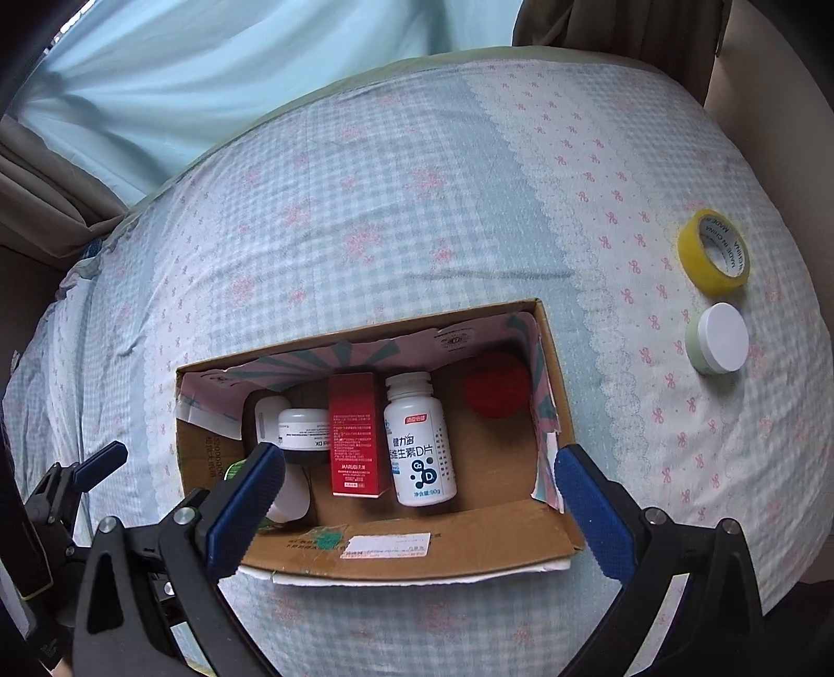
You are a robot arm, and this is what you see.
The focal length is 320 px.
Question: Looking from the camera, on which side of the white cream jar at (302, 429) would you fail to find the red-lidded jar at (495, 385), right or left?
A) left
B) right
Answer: A)

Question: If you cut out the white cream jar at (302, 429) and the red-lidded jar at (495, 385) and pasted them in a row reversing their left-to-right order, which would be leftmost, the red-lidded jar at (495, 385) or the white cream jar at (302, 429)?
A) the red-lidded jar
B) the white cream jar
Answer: A)

